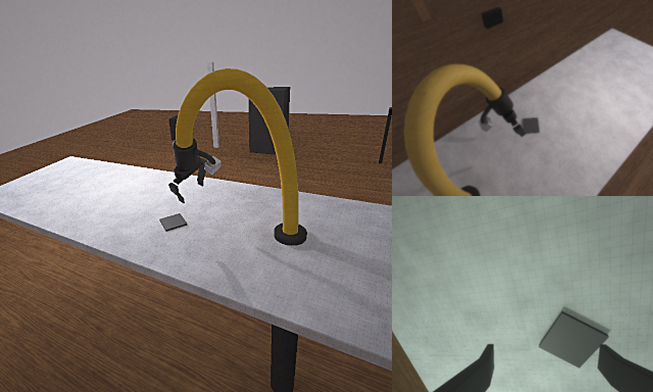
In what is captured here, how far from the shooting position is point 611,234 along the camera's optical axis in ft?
0.624

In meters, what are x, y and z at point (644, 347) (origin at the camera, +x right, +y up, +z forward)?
(0.172, -0.076, 0.235)

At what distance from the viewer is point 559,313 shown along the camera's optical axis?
0.243 m

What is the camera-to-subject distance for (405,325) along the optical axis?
0.328 metres

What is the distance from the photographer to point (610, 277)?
208mm

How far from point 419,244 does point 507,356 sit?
23.0cm

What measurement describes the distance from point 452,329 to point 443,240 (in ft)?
0.507

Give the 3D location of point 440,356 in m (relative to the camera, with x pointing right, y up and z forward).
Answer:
(-0.169, -0.128, 0.342)

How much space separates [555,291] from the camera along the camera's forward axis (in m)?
0.232

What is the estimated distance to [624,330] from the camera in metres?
0.231

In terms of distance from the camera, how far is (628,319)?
224 mm

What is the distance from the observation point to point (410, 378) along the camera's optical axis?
5.744 ft

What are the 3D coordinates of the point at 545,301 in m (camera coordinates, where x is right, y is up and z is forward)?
(0.034, -0.010, 0.240)

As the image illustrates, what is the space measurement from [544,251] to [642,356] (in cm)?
20.7

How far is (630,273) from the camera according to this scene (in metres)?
0.201
